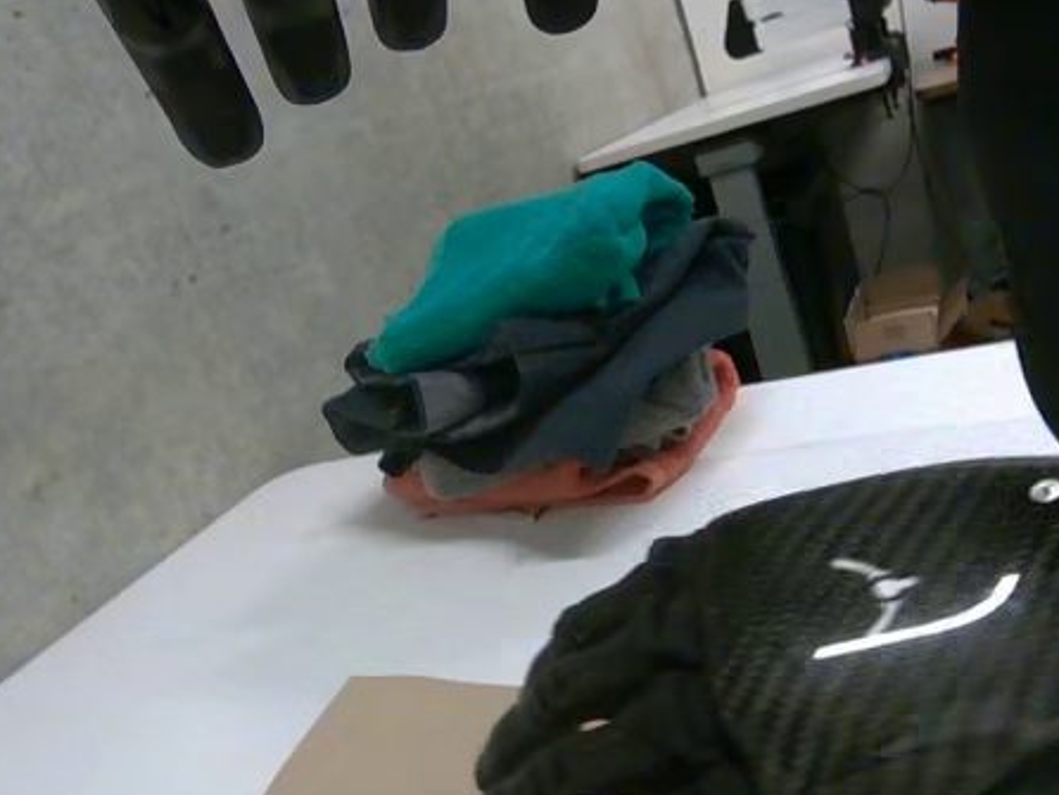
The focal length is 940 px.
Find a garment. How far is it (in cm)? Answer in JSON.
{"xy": [525, 404], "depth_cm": 53.8}
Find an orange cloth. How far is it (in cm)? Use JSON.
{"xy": [568, 482], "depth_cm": 59.7}
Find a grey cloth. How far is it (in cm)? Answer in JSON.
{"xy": [685, 392], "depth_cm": 58.8}
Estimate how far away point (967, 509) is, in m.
0.210
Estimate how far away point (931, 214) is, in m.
2.161
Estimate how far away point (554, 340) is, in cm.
53.8
